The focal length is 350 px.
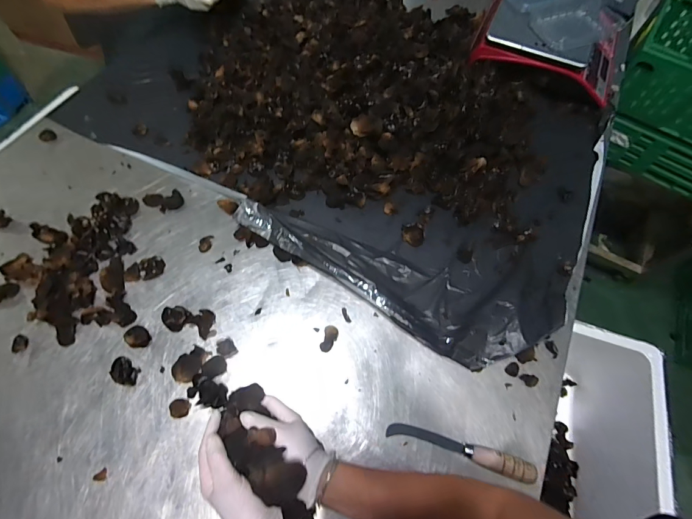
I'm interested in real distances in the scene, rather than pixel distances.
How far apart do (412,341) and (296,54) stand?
65.6 centimetres

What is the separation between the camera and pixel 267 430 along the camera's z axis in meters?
0.405

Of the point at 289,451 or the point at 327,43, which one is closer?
the point at 289,451

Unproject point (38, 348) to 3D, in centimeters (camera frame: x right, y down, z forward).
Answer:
(-48.1, 13.9, 54.9)

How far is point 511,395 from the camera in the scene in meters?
0.532

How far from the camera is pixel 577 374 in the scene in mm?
997

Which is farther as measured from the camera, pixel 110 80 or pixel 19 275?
pixel 110 80

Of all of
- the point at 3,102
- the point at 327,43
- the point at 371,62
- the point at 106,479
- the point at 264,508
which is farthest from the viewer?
the point at 3,102

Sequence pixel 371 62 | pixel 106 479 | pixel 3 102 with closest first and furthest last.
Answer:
pixel 106 479, pixel 371 62, pixel 3 102

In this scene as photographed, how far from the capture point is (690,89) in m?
0.904

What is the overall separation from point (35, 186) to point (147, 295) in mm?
331

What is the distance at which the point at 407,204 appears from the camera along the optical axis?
2.226 ft

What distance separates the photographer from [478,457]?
48.0cm

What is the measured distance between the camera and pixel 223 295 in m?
0.596

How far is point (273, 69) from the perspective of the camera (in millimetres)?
781

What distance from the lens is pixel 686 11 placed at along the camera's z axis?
1.126 metres

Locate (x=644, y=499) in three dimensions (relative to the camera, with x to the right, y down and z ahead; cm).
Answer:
(59.6, 47.9, 70.1)

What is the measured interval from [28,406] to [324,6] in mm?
1029

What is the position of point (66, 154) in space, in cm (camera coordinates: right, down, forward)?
(-55.9, -21.0, 70.4)

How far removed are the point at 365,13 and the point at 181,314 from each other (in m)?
0.789

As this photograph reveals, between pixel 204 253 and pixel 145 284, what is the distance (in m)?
0.107

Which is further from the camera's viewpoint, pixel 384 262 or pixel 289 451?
pixel 384 262

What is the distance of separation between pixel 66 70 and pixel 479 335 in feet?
7.675
